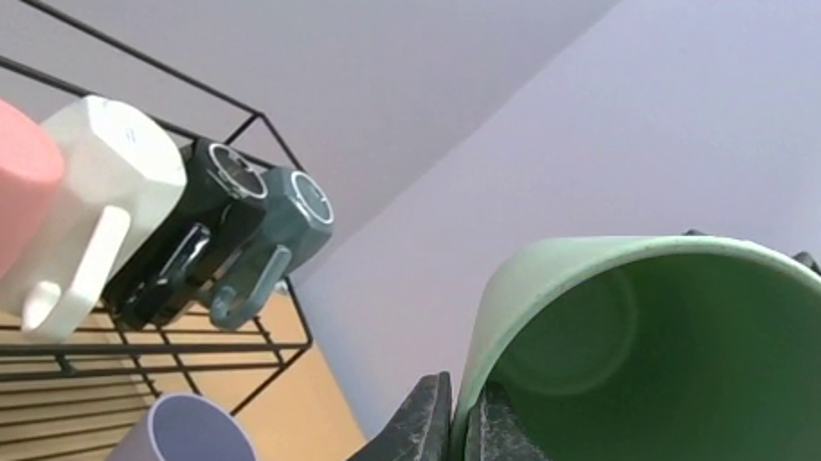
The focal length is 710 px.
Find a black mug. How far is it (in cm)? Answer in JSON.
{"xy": [220, 209], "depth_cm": 43.9}
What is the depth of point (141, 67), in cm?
66.7
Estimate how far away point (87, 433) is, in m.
0.548
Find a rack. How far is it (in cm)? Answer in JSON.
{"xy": [11, 415], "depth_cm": 50.3}
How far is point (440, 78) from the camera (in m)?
0.872
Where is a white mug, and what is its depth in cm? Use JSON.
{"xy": [123, 182], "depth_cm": 35.7}
